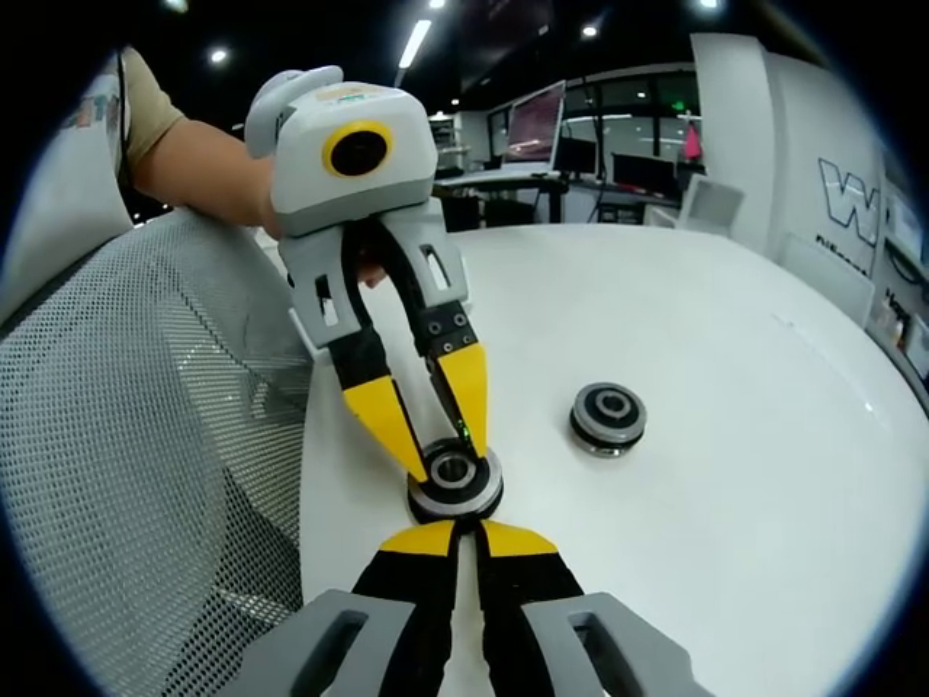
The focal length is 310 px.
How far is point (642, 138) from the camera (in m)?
2.363
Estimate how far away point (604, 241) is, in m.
0.488
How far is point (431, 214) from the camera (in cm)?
12.7
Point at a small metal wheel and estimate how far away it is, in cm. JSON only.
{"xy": [462, 490], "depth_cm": 11.9}
